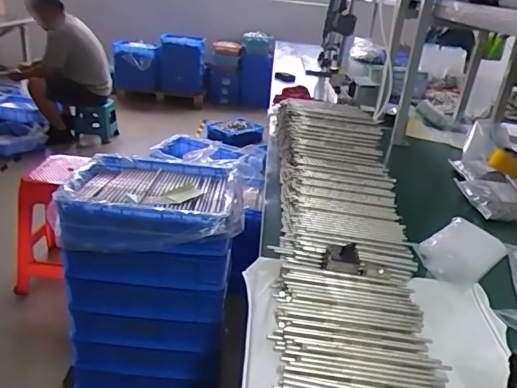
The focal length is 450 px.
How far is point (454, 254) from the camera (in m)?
0.939
